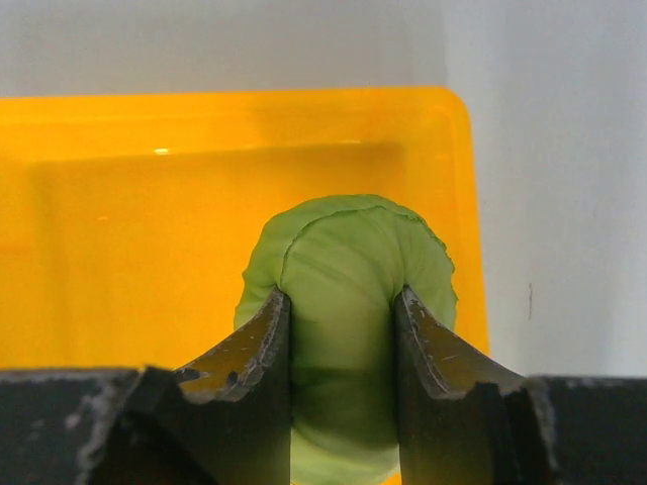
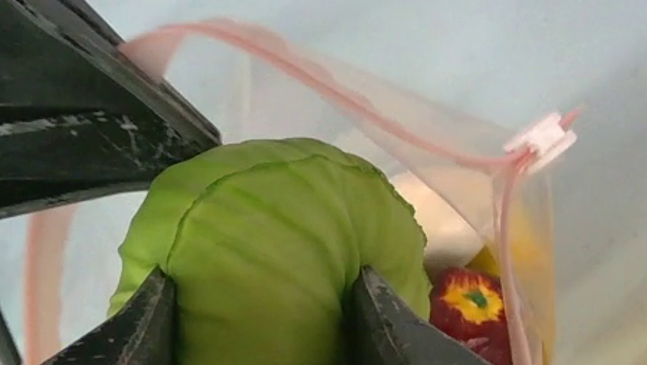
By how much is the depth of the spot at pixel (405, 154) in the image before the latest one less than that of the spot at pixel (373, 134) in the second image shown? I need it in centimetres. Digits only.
19.7
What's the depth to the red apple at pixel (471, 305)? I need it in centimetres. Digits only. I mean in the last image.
25.3
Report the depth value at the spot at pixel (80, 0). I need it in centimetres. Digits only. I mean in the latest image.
15.2
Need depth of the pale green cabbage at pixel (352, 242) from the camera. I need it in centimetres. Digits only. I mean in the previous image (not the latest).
13.7
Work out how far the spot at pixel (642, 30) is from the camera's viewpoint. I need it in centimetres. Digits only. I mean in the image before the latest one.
32.1
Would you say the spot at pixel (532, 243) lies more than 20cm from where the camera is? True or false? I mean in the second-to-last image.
True.
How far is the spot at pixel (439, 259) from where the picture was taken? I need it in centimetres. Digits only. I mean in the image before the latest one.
14.8
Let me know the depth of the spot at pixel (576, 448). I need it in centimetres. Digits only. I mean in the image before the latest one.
3.5
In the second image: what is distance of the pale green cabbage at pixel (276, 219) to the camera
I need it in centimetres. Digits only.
12.8
